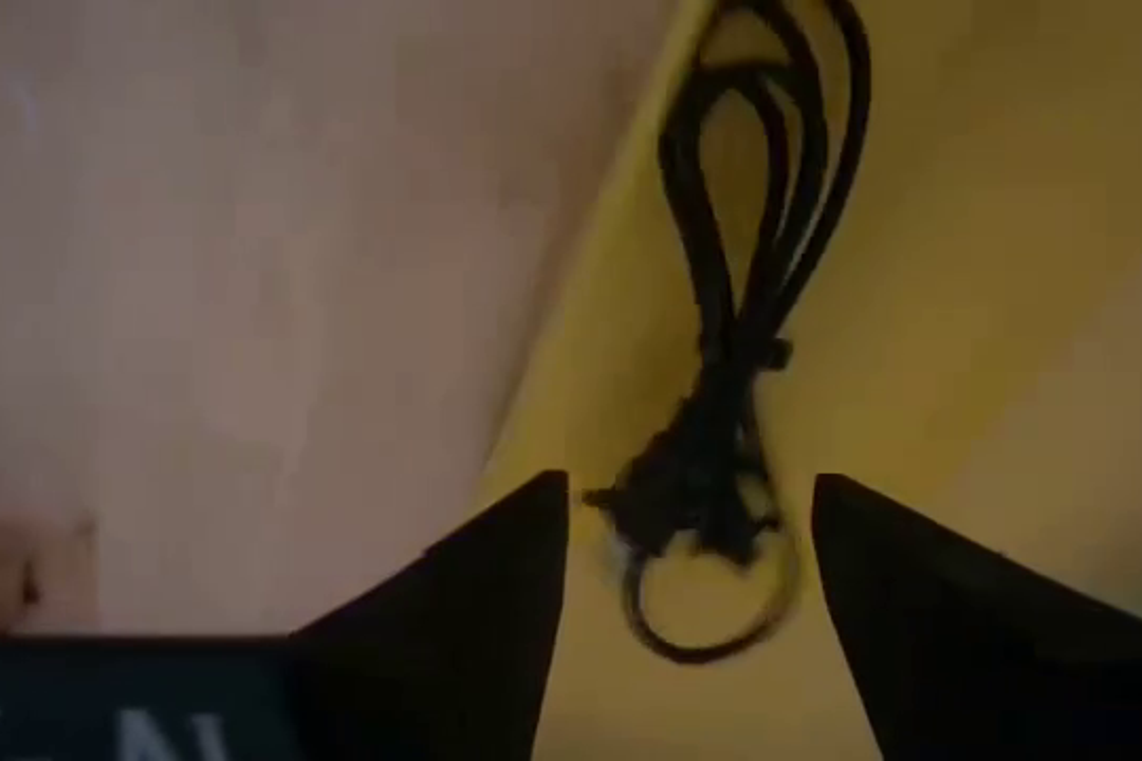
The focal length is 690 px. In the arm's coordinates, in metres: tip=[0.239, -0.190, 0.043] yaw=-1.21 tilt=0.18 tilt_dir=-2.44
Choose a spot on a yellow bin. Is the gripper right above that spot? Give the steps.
Yellow bin: pixel (1071, 113)
Spot straight below the gripper: (667, 351)
Gap right in the image ≈ 0.075 m
Gap up in the image ≈ 0.052 m
Image right, in the arm's axes = (cos(yaw), sin(yaw)) = (cos(-1.21), sin(-1.21)) = (0.353, -0.936)
Image up, in the arm's axes = (-sin(yaw), cos(yaw)) = (0.936, 0.353)
Move = gap right × image right + gap up × image up = 0.075 × (0.353, -0.936) + 0.052 × (0.936, 0.353) = (0.075, -0.052) m
Goal = tip + move = (0.239, -0.190) + (0.075, -0.052) = (0.314, -0.242) m
Distance to move = √(0.075² + (-0.052)²) = 0.091 m
Lined up (within 0.02 m)? 0.091 ≥ 0.02, so no
